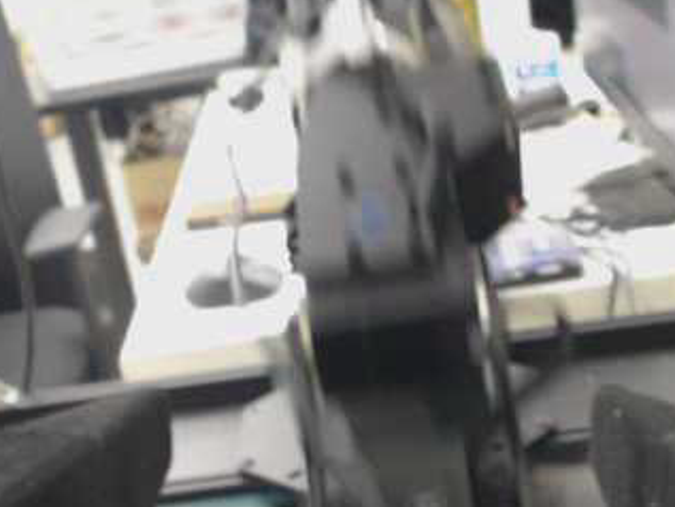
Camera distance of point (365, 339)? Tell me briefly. The z-distance from the camera to point (365, 339) is 16.0 inches.
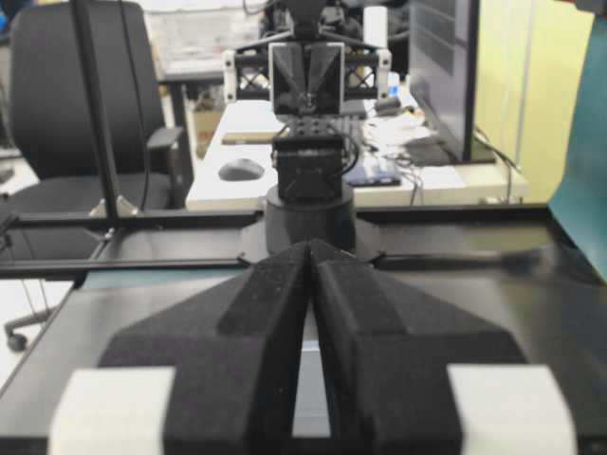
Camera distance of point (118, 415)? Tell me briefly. The z-distance from the camera to point (118, 415) is 3.1 inches.
